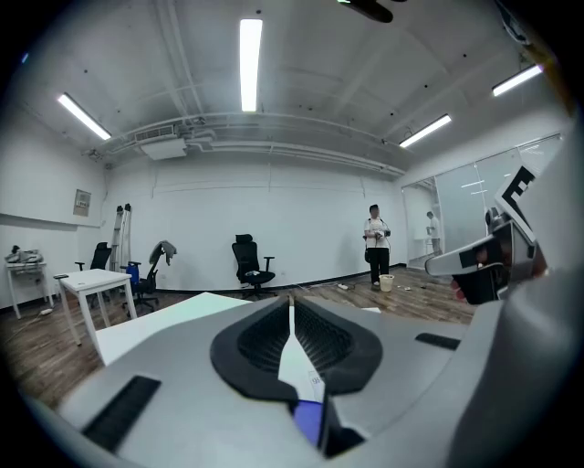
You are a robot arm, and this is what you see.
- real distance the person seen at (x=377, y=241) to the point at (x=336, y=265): 1.08 meters
